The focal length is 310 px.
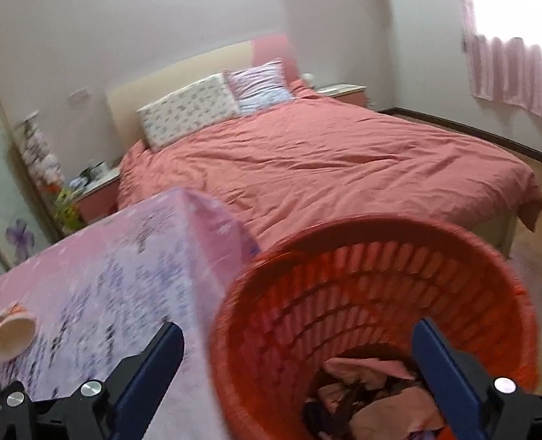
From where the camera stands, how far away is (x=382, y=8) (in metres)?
2.247

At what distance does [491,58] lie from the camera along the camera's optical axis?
1.498 metres

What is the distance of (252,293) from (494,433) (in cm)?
25.8

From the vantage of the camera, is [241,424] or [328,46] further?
[328,46]

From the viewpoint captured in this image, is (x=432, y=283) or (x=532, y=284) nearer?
(x=432, y=283)

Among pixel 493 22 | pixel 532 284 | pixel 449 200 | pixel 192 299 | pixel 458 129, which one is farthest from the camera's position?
pixel 458 129

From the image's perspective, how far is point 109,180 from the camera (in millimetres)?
1812

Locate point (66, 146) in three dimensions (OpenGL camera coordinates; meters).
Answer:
(-1.549, 0.577, -1.895)

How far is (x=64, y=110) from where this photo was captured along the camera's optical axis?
1.786 meters

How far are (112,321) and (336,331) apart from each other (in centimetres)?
28.0

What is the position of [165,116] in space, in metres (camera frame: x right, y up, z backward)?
(-0.716, 0.697, -1.892)

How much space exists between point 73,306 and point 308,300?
0.292 m

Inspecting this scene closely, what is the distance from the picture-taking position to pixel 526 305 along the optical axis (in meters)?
0.165

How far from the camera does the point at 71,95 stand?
1766 mm

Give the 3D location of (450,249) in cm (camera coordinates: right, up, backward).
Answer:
(17.7, -2.7, -26.5)

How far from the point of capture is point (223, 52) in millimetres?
2009

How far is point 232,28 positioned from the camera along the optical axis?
199.3cm

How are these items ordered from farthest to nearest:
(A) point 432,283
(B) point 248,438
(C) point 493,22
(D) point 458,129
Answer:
1. (D) point 458,129
2. (C) point 493,22
3. (A) point 432,283
4. (B) point 248,438

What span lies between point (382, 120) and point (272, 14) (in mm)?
1456

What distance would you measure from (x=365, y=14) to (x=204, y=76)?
157.5 cm

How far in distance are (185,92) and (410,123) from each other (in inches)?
57.54

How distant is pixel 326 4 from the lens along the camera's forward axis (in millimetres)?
2115

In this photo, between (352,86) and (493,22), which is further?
(352,86)
